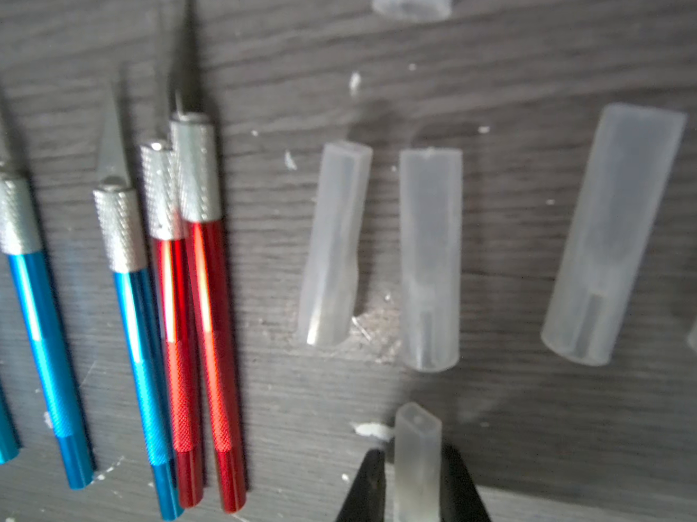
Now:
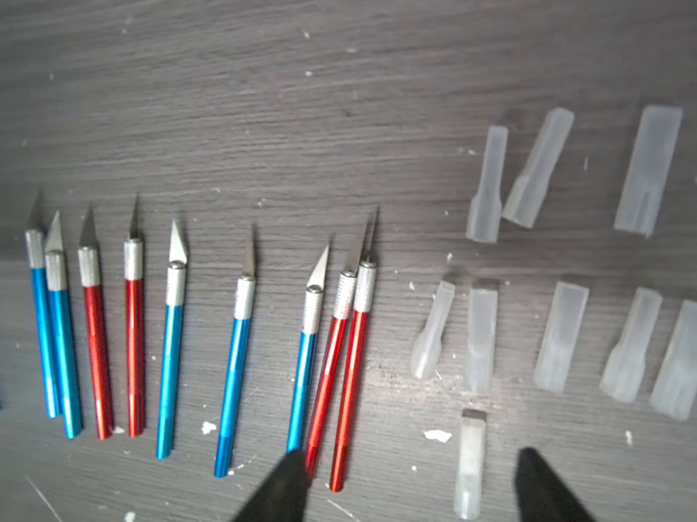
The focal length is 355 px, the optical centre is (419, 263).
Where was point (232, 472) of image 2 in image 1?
[102, 476]
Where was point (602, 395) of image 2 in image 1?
[688, 359]
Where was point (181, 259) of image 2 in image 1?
out of view
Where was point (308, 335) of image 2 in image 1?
[126, 275]
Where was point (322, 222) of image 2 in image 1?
[97, 40]
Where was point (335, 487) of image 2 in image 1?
[227, 506]
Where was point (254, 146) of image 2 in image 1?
out of view
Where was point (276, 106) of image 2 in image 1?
out of view
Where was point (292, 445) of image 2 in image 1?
[155, 447]
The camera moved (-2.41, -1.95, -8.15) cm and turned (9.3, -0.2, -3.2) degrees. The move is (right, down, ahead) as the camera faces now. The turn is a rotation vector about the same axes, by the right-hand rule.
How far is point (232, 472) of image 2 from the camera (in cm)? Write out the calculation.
Same point in image 1: (102, 476)
Lens distortion: small, but non-square pixels can throw off triangulation
Depth by eye ≈ 21.6 cm
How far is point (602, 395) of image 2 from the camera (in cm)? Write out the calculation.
Same point in image 1: (688, 359)
Lens distortion: small, but non-square pixels can throw off triangulation
Depth by eye ≈ 15.0 cm
